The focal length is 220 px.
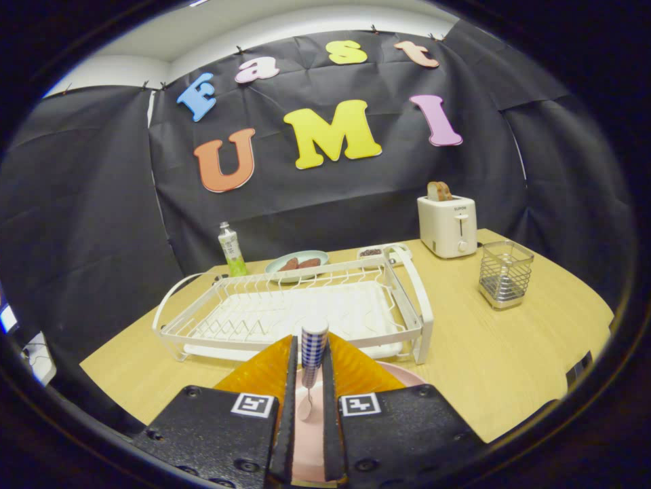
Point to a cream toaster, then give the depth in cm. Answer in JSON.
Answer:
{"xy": [448, 223], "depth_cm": 49.3}

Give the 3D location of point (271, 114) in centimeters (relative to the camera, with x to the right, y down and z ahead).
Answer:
(-21.8, -64.0, 75.3)

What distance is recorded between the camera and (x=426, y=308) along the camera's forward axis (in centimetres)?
22.2

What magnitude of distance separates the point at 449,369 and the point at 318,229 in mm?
733

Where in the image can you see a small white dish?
(374, 251)

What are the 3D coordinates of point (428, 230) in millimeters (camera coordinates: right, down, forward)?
(325, -52, 636)

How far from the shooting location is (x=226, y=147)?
0.795 meters

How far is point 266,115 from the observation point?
75.4 centimetres

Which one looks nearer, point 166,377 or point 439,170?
point 166,377

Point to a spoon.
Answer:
(312,342)

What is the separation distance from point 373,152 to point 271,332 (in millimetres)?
781

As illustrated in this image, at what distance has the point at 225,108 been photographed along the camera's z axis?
0.742 meters

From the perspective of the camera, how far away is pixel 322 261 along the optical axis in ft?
2.277

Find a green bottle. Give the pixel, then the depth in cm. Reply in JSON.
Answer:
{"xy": [232, 250], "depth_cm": 61.8}

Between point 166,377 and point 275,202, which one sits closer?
point 166,377

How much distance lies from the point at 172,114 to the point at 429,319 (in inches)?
54.58

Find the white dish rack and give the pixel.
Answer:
[414, 306]

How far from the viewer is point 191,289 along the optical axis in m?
0.607

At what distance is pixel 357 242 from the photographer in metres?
0.856

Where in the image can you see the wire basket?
[505,273]

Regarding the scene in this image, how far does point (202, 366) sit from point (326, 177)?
2.581ft

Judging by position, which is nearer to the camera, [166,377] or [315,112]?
[166,377]

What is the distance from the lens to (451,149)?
2.379ft
